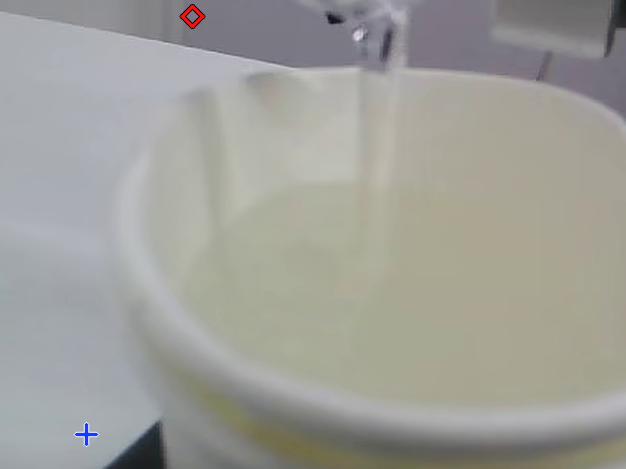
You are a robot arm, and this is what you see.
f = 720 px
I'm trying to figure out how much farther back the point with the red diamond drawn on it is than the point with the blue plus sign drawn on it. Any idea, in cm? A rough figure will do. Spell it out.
one hundred forty-one centimetres
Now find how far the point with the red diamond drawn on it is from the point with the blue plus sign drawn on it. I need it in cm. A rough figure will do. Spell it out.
one hundred fifty-two centimetres
